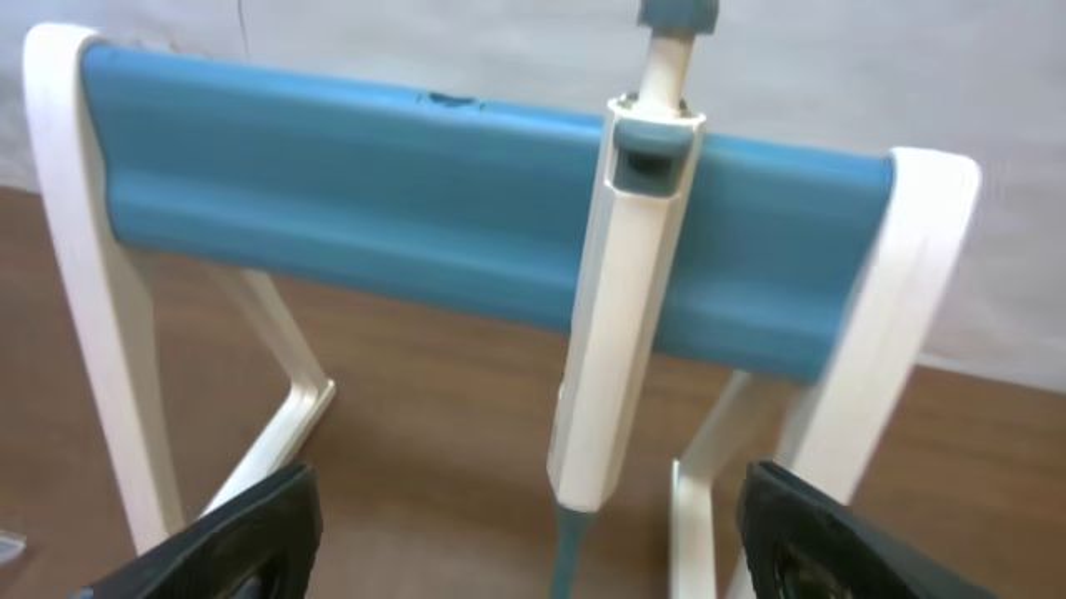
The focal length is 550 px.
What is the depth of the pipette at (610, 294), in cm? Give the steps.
True span ≈ 2.6 cm
Opposite edges: (577, 288), (662, 304)
Apparent span = √((662 − 577)² + (304 − 288)²) = 86 px
Depth = focal length × true span ÷ apparent span = 550 × 2.6 ÷ 86 = 16.6 cm
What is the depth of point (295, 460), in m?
0.389
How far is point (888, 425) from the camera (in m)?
0.454
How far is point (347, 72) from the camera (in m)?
0.471
